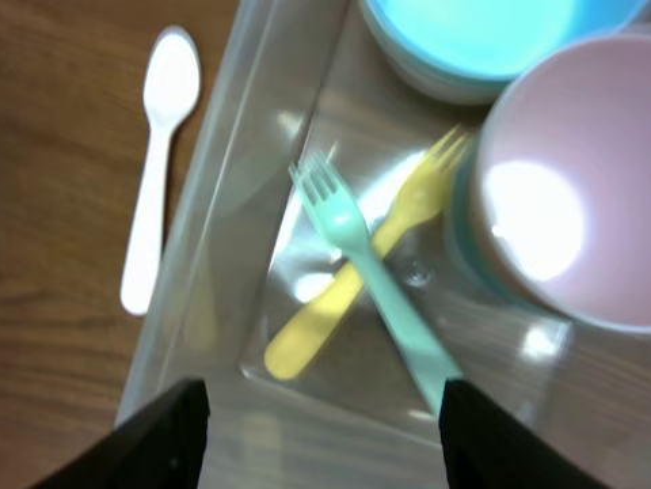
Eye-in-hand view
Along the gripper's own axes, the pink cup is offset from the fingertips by seven centimetres to the right, four centimetres up and four centimetres forward.
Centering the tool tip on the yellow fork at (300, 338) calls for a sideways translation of one centimetre to the left.
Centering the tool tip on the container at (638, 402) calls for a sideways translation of sixteen centimetres to the right.
